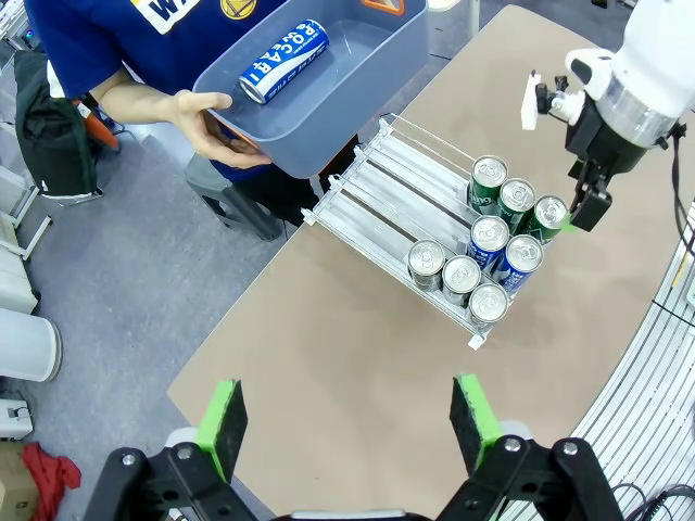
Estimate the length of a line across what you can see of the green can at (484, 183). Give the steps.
Physical size ≈ 4.2 cm
Edge pixels: (471, 180), (500, 188)
Apparent size = √((500 - 471)² + (188 - 180)²) = 30 px
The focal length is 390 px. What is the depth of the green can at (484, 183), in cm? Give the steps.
Depth = focal length × physical size / apparent size = 390 × 4.2 / 30 = 54.6 cm
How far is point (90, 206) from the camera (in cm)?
204.0
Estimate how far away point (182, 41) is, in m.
0.48
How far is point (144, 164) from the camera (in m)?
2.02
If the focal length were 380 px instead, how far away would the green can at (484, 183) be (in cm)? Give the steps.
Depth = focal length × physical size / apparent size = 380 × 4.2 / 30 = 53.2 cm
